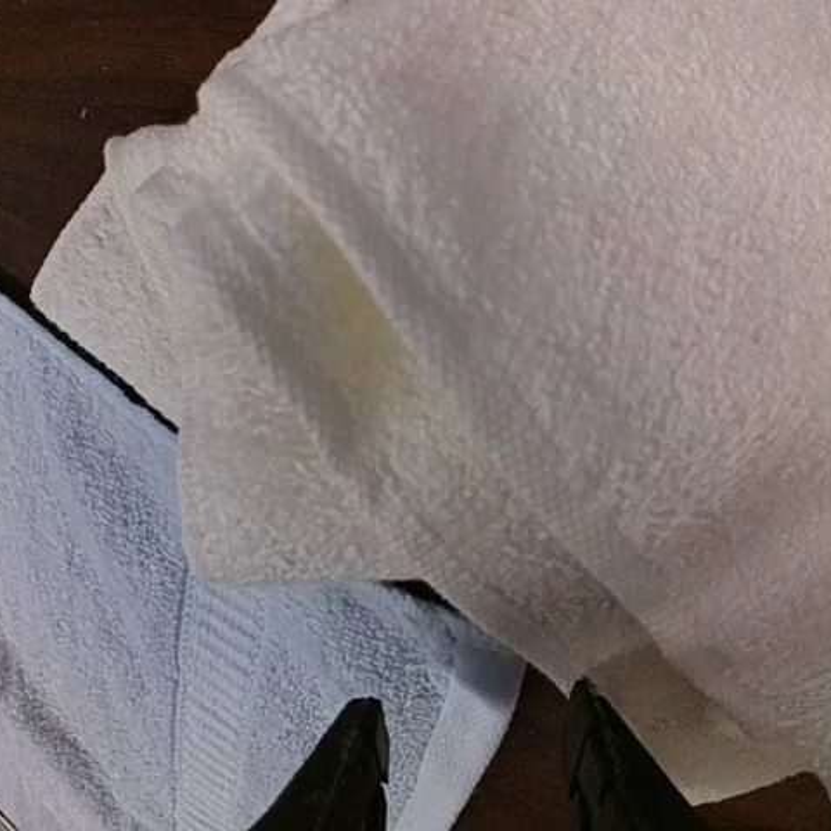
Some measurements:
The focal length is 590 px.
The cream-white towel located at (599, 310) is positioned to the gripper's right.
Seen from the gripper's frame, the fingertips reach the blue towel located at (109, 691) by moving 11.5 cm left, 5.4 cm down and 3.7 cm forward.
